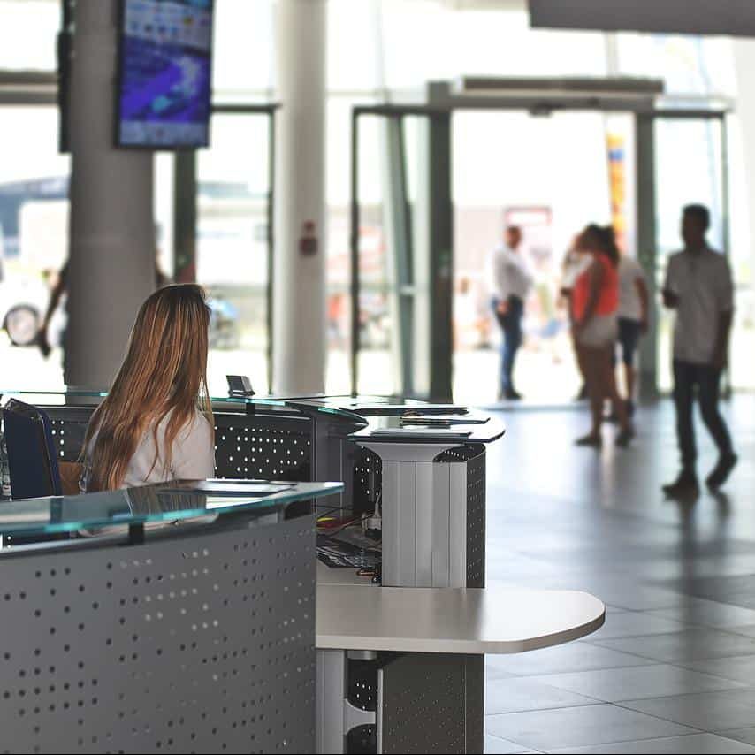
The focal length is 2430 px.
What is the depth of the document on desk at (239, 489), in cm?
504.6
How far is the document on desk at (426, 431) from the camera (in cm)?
619.3
